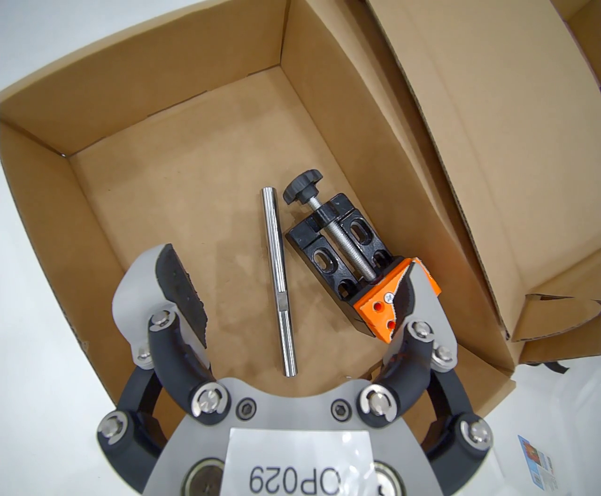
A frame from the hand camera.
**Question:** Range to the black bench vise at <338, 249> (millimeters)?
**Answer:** approximately 185 mm

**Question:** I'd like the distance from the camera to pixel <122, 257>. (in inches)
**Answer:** approximately 6.7 in

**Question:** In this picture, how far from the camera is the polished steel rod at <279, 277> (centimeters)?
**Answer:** approximately 17.8 cm

